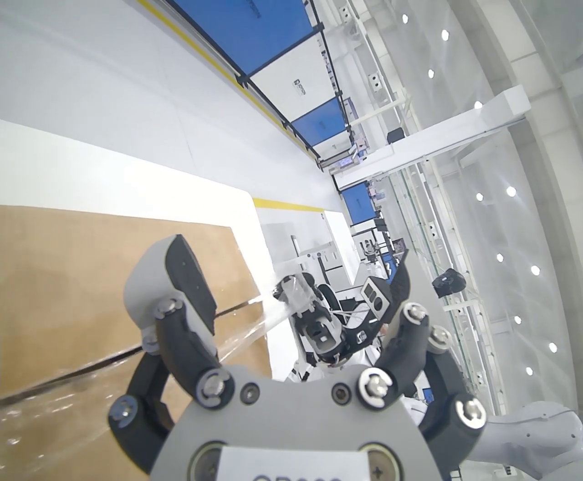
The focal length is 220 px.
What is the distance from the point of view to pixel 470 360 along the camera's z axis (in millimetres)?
6107

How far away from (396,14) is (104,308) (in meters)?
8.647

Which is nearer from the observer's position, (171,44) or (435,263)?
(171,44)

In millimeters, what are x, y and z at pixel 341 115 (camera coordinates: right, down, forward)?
(866, -2439, 4192)

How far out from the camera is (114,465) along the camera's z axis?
0.135m

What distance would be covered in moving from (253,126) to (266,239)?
156.0cm

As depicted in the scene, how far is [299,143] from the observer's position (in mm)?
4582

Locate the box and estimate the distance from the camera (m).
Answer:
(90, 255), 0.166 m

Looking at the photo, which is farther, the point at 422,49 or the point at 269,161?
the point at 422,49

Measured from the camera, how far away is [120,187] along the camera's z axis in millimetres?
361

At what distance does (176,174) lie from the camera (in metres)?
0.486

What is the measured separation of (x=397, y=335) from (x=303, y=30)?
3154 mm

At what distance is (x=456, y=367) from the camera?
0.224 ft

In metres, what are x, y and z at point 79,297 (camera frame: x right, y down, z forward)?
(-0.161, 0.042, 0.151)

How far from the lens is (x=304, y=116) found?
3877 millimetres

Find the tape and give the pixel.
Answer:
(254, 324)

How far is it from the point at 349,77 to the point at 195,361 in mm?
7199

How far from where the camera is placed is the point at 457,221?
6.235 metres

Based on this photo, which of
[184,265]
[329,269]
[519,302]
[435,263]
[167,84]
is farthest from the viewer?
[435,263]
